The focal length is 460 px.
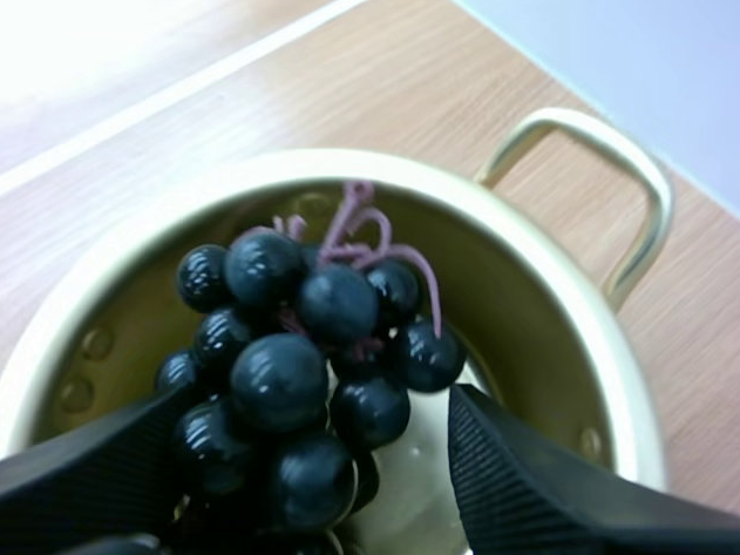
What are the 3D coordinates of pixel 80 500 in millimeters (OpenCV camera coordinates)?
(-47, 36, 73)

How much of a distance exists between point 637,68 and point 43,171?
0.315m

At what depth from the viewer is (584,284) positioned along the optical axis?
11.4 cm

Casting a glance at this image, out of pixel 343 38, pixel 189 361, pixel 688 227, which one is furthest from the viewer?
pixel 343 38

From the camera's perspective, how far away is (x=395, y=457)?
0.164 meters

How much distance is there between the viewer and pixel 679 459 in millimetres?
161

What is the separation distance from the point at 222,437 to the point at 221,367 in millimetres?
16

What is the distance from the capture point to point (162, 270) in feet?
0.440

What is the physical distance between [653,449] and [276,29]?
280 mm

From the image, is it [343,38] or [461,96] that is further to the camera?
[343,38]

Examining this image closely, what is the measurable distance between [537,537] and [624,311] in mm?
147

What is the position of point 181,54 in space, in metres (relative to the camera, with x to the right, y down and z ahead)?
(-0.111, -0.131, 0.267)

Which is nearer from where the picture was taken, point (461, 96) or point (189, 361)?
point (189, 361)

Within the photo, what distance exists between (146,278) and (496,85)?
0.200 metres

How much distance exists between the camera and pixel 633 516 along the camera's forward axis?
2.14 inches

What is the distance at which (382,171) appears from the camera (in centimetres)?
13.2

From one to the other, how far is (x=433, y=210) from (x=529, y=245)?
2.8cm

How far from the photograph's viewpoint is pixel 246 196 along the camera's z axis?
0.135 metres

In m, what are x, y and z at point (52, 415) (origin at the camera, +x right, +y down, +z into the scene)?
(-0.084, 0.037, 0.119)

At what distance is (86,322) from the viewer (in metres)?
0.125

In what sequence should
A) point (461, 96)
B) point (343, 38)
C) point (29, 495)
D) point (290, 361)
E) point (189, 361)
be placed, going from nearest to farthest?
point (29, 495)
point (290, 361)
point (189, 361)
point (461, 96)
point (343, 38)

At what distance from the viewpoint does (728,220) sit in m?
0.199

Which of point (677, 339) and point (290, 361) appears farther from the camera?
point (677, 339)
